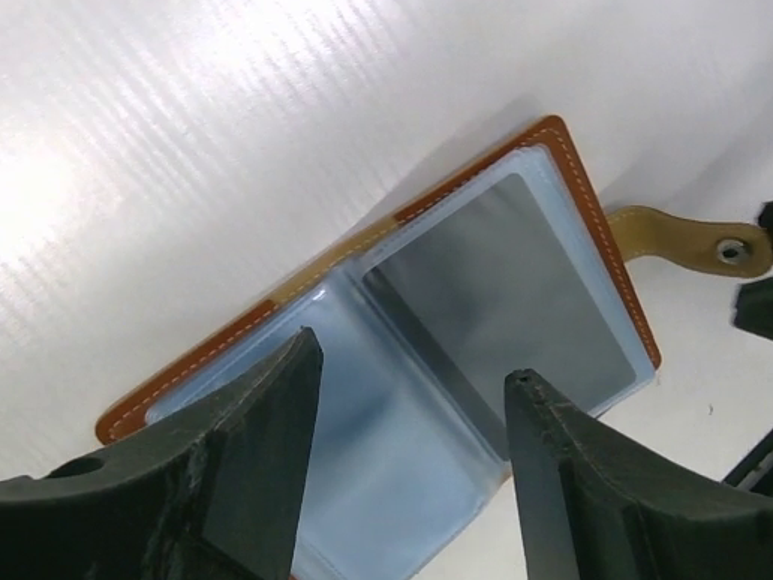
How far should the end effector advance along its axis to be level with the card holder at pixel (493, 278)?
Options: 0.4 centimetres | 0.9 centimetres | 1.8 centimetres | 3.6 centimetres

3.6 centimetres

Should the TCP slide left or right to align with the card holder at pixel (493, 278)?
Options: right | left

right

